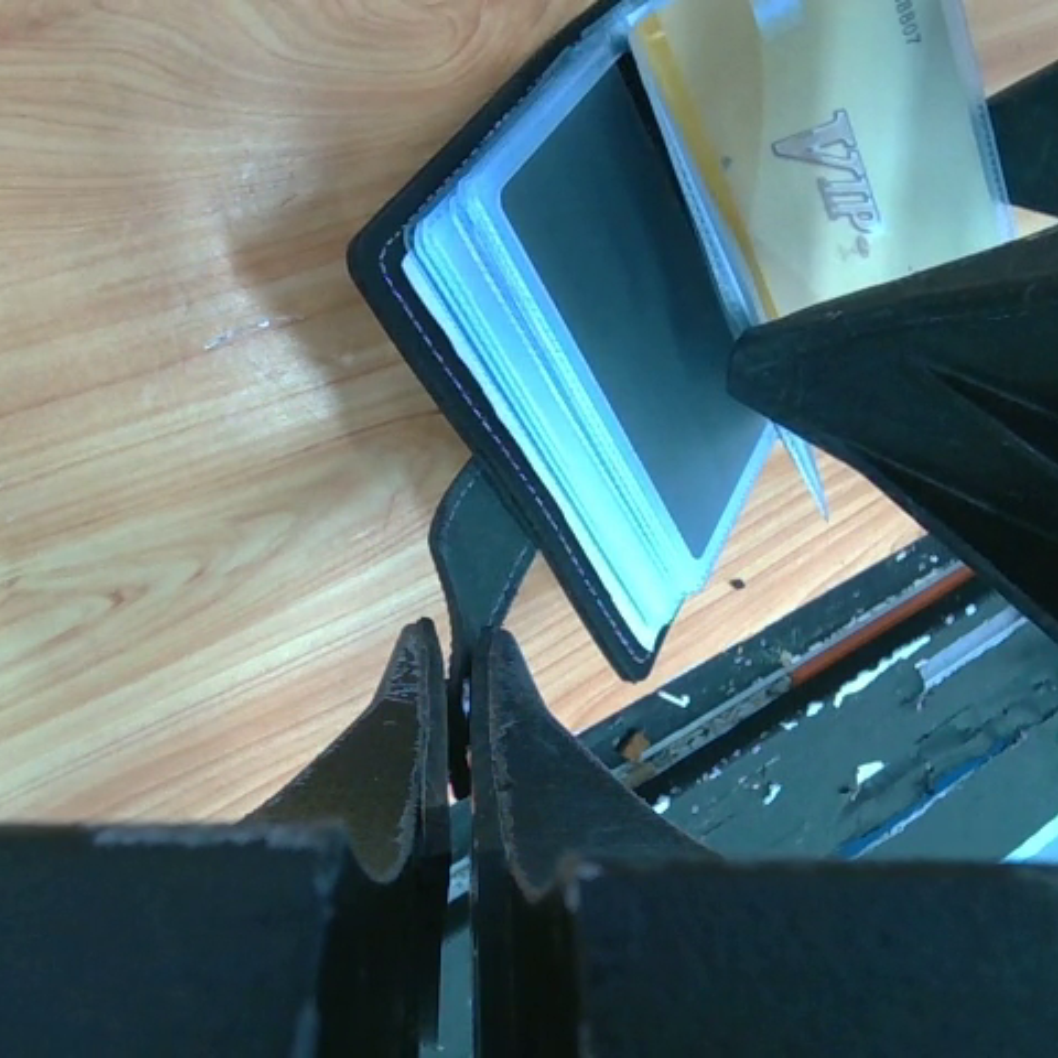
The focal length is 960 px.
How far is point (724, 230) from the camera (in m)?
0.196
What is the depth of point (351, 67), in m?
0.166
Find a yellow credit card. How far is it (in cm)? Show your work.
Pixel: (814, 93)
Edges: (695, 167), (974, 78)
Span in the image = √((974 - 695)² + (167 - 78)²) = 293 px
True span ≈ 6.2 cm
Distance = focal length · true span / span in the image = 960 · 6.2 / 293 = 20.3 cm
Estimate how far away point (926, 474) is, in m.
0.153
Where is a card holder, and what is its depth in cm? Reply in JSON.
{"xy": [380, 243], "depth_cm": 14.2}
